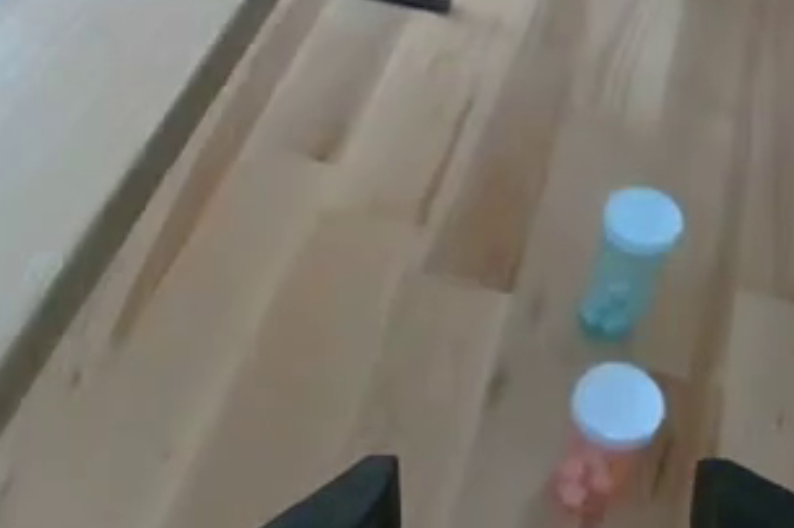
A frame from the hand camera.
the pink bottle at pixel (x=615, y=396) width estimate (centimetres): 2.1
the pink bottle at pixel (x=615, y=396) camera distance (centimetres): 24.9
